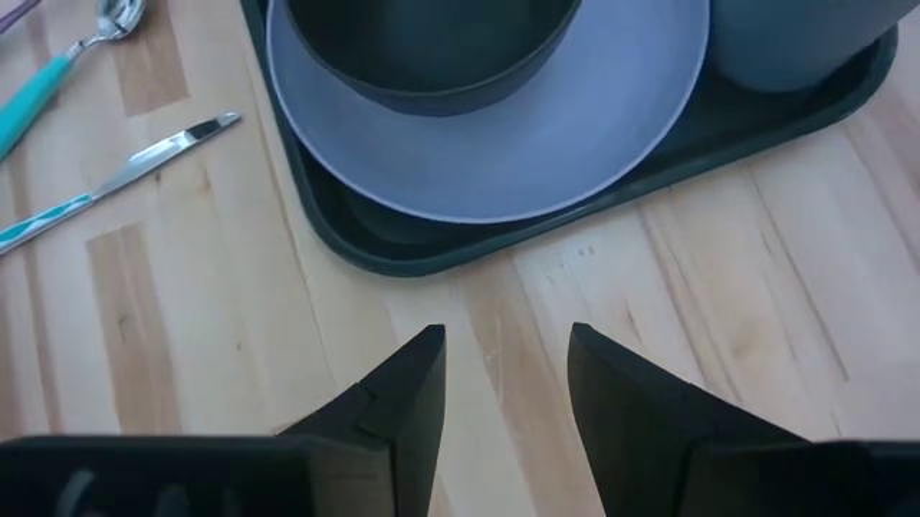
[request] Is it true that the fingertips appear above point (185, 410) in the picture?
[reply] yes
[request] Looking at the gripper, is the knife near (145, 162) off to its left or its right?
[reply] left
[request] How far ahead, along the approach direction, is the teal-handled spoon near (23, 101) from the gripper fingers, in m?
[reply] approximately 0.23 metres
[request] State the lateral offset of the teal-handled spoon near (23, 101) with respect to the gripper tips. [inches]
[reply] left 12 inches
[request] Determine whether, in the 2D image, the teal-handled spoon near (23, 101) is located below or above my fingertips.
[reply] above
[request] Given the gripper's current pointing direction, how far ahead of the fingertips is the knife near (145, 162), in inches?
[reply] approximately 8 inches
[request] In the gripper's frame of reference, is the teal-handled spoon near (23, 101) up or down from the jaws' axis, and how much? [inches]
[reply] up 2 inches
